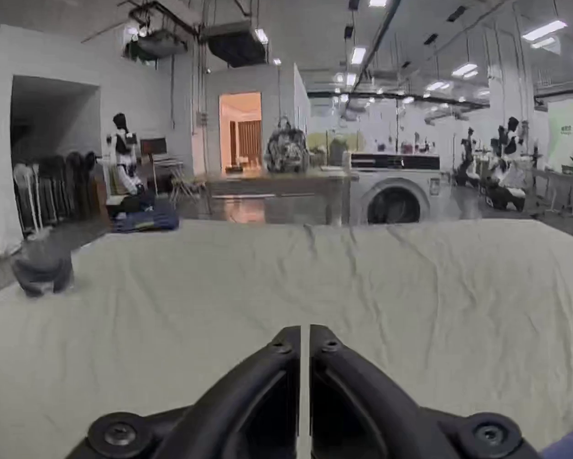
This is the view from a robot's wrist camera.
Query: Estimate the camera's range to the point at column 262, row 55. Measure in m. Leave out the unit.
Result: 5.25
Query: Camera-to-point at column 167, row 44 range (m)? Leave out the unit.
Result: 4.33
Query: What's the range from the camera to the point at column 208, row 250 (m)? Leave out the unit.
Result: 0.77
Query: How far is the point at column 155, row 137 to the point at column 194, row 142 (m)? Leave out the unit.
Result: 0.96
